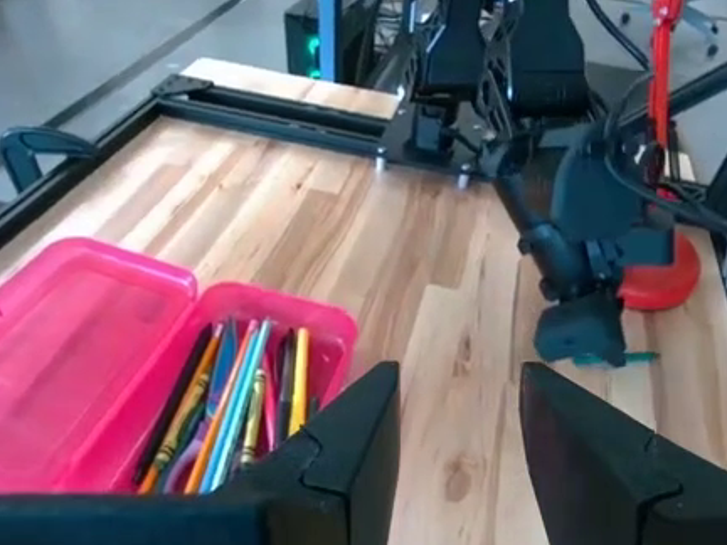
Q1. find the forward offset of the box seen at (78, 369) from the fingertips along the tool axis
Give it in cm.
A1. roughly 29.9 centimeters

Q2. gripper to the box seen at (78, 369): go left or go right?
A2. left

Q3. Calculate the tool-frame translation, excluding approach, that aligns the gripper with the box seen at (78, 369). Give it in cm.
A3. 28.9 centimeters left; 15.1 centimeters down

